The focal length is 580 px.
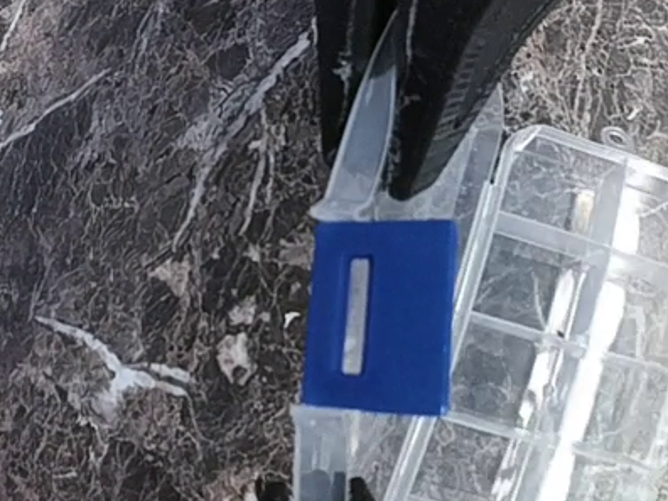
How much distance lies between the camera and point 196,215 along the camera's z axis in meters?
0.200

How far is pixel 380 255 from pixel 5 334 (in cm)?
18.9

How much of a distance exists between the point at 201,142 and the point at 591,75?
0.473ft

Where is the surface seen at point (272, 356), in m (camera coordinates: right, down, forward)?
(-0.019, 0.034, 0.183)

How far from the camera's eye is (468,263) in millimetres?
175

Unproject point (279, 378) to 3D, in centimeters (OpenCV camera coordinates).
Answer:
(-1.7, 4.1, 18.1)

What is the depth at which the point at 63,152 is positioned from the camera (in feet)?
0.714

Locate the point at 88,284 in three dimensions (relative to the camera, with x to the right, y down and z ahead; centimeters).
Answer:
(-9.0, 1.4, 20.1)

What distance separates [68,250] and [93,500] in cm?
9.4

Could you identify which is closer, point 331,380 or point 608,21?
point 331,380

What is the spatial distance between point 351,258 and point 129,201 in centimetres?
15.4

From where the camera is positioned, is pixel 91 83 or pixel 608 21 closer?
pixel 608 21

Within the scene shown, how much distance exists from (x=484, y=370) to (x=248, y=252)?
0.281 ft

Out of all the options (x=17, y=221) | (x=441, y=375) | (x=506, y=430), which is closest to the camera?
(x=441, y=375)

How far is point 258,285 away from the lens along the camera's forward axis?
7.45 inches

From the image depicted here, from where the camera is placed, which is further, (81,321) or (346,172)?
(81,321)

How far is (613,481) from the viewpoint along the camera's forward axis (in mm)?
154

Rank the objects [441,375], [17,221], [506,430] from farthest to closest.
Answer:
[17,221] > [506,430] > [441,375]

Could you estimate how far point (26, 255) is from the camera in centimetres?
20.9

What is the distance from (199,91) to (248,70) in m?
0.021

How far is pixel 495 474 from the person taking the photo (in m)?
0.161

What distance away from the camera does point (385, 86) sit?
0.282 feet

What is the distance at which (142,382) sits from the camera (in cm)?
18.8
